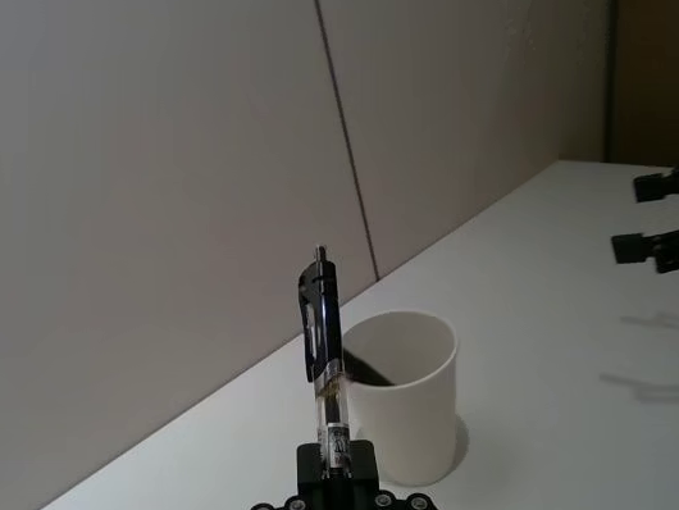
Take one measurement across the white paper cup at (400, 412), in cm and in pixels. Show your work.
Real span ≈ 12.6 cm
Endpoints: (400, 312), (400, 483)
Span in pixels = 483 − 312 = 171 px
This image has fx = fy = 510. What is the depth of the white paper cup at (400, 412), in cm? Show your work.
Distance from the camera = focal length × real span ÷ span in pixels = 510 × 12.6 ÷ 171 = 37.6 cm
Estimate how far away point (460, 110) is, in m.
0.654
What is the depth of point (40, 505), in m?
0.447
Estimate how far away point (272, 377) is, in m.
0.526
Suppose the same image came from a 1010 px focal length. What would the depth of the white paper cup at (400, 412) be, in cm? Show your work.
Distance from the camera = focal length × real span ÷ span in pixels = 1010 × 12.6 ÷ 171 = 74.4 cm
